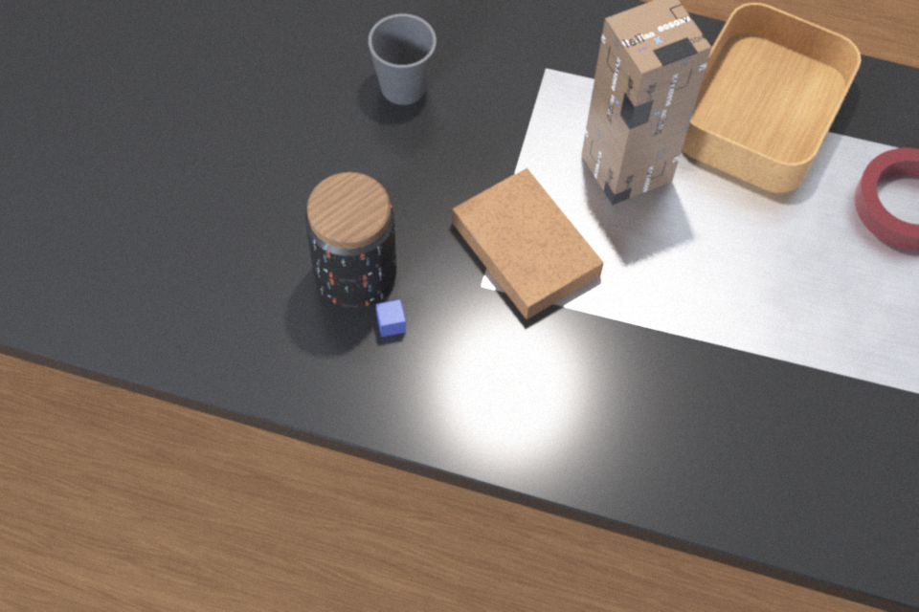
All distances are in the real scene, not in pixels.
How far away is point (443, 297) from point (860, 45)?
4.766 ft

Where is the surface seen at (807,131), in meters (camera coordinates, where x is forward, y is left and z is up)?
(1.400, -0.365, 0.183)

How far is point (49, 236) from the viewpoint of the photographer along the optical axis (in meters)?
1.327

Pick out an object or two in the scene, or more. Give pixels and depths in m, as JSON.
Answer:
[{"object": "bin", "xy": [770, 97], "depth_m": 1.420}, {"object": "cube", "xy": [391, 317], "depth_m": 1.266}]

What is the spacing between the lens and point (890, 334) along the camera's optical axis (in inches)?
50.97

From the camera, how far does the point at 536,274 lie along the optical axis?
1.286 m

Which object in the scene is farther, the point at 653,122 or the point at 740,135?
the point at 740,135

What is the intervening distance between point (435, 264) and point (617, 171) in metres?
0.201

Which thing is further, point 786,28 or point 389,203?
point 786,28

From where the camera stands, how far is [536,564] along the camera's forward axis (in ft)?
6.520

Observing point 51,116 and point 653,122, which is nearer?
point 653,122

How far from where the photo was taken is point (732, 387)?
1.265m

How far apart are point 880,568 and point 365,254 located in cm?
53.8

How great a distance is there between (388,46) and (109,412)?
0.946 m

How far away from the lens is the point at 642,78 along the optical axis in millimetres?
1172

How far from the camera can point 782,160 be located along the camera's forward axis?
54.45 inches

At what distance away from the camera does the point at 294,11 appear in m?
1.466

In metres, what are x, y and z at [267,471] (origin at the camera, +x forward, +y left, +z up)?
(2.047, 0.294, -0.255)
